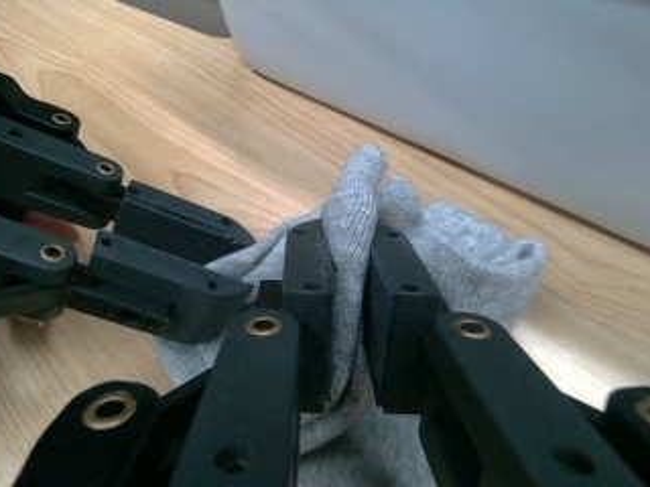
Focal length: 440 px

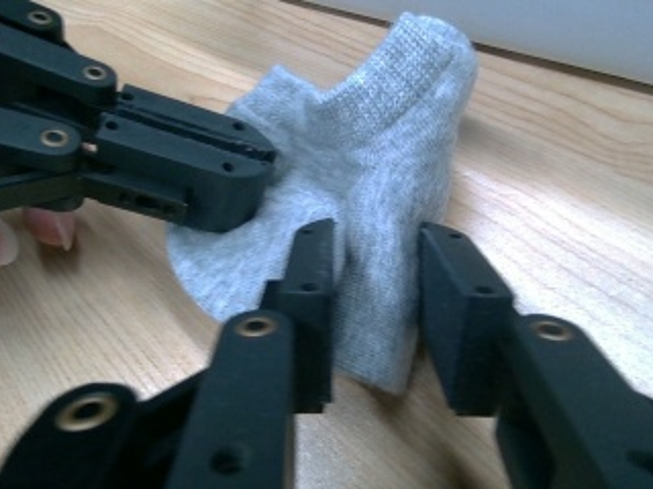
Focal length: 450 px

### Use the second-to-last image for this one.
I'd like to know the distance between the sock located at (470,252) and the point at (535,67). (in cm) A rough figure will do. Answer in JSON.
{"estimate_cm": 5}

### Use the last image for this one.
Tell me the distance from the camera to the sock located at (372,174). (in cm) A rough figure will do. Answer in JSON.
{"estimate_cm": 9}

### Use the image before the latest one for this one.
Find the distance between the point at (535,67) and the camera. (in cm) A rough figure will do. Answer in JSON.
{"estimate_cm": 12}

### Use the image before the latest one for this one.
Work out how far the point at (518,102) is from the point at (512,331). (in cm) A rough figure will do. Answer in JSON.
{"estimate_cm": 7}

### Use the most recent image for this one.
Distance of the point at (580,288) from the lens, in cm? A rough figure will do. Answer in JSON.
{"estimate_cm": 10}

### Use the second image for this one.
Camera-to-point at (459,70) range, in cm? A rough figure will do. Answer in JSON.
{"estimate_cm": 9}

